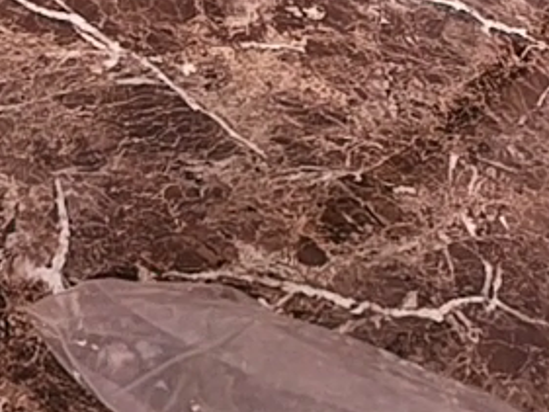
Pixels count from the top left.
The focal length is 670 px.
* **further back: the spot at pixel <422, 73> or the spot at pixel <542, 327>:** the spot at pixel <422, 73>
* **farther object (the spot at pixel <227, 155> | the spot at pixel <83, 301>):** the spot at pixel <227, 155>
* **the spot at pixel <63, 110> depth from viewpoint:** 12.0in
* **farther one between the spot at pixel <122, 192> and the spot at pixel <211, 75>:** the spot at pixel <211, 75>
